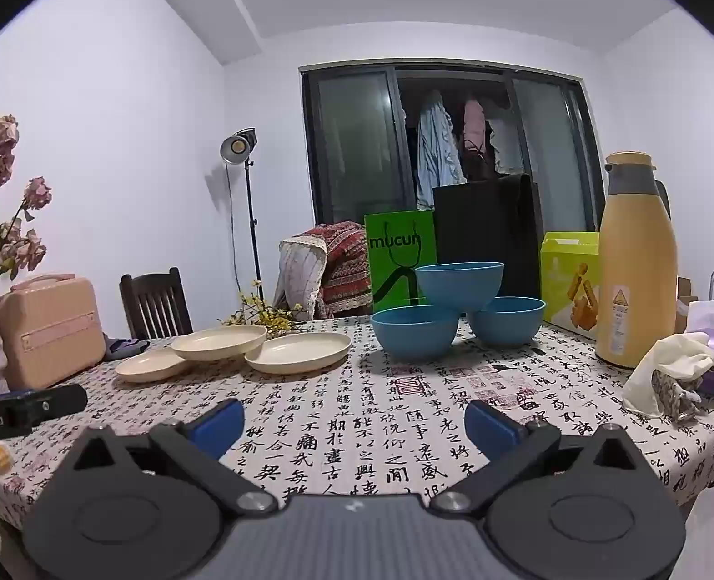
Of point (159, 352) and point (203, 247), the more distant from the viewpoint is point (203, 247).
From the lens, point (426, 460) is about 276 mm away.
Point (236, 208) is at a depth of 2130 mm.
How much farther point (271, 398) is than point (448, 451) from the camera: 170 mm.
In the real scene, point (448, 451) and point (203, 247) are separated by 1902 mm, point to point.
